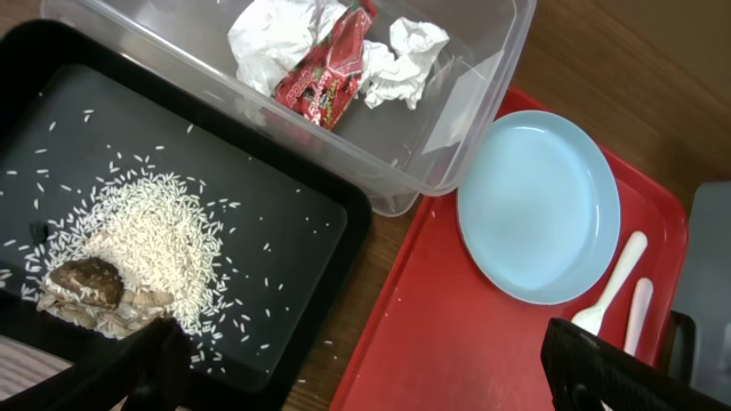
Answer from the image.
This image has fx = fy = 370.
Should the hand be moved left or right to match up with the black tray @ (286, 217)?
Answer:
Left
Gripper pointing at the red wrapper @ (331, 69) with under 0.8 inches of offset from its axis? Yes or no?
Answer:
No
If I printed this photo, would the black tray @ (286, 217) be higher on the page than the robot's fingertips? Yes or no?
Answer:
Yes
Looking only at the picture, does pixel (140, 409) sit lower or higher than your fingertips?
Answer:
Lower
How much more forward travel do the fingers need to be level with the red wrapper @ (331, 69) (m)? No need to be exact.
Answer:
0.25 meters
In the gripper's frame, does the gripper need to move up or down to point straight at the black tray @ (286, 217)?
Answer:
Down
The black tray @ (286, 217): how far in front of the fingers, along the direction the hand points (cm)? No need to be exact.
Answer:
20 centimeters
